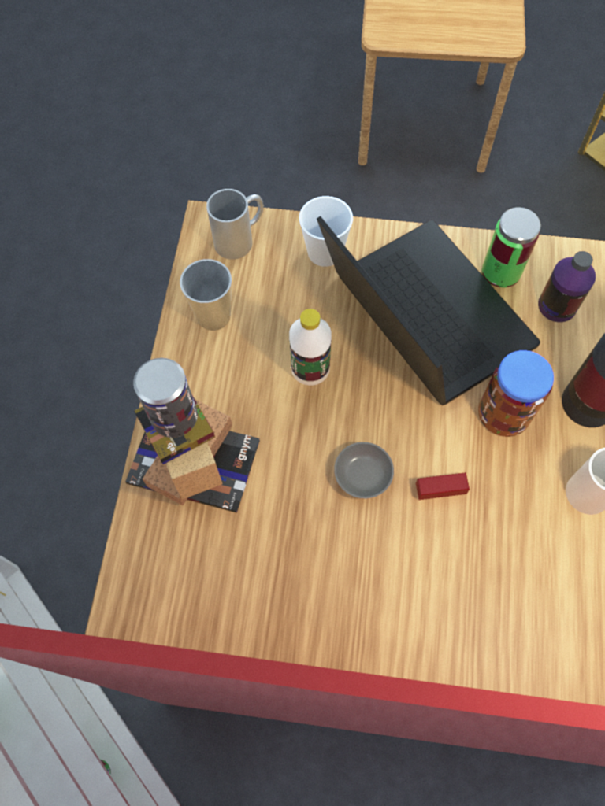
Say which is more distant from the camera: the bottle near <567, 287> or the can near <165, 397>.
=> The bottle
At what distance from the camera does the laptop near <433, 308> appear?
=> Roughly 1.33 m
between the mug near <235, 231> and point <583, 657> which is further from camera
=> The mug near <235, 231>
